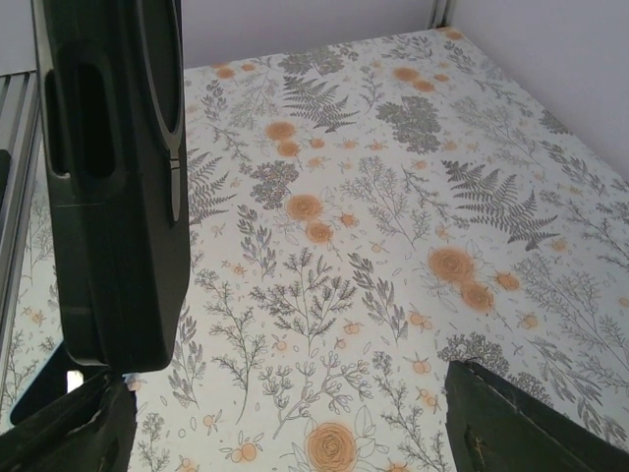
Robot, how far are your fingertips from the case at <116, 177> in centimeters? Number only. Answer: 5.9
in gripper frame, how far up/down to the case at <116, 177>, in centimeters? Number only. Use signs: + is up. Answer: 4.8
